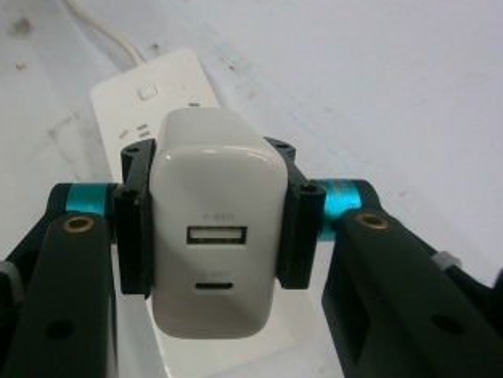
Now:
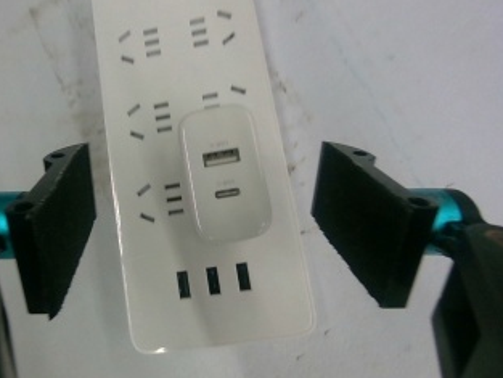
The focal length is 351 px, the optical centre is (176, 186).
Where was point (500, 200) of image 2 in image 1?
[446, 196]
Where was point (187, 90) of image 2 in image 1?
hidden
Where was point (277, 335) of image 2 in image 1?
[291, 341]
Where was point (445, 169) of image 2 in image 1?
[396, 181]
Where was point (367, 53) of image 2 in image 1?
[309, 110]
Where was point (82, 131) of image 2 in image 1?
hidden
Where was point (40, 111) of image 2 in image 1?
hidden
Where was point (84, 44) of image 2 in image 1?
[93, 147]
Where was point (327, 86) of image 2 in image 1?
[285, 139]
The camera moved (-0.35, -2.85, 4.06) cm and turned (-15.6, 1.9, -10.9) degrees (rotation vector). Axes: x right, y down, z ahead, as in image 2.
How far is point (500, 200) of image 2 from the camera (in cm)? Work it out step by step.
In image 1: (446, 196)
Lens distortion: small
Without the rotation = (446, 196) rotated by (15.6, -1.9, 10.9) degrees = (433, 150)
Parallax in x = 433 - 500 = -67 px
Pixels from centre = 433 - 176 = 257 px
Depth = (focal length * move right - pixels from centre * move ahead) / parallax = (351 * (-0.35) - 257 * 4.06) / (-67) = (-122.85 - 1043.42) / (-67) = -1166.27 / (-67) = 17.4 cm
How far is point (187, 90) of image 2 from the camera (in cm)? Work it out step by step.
In image 1: hidden, so can't triangulate
Depth by eye ≈ 17.7 cm
